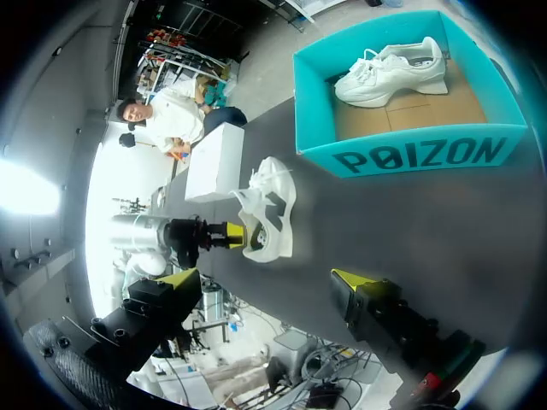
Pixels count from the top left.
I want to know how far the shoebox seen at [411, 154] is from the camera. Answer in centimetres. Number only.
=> 19.8
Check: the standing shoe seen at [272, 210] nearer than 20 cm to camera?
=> no
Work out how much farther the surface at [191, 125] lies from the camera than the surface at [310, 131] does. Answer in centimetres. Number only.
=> 104.3
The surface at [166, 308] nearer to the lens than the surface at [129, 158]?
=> yes
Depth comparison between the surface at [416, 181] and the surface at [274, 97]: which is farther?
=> surface at [274, 97]
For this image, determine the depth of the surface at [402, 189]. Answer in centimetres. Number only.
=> 27.5
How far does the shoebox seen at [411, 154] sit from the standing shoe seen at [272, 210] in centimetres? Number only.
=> 33.3
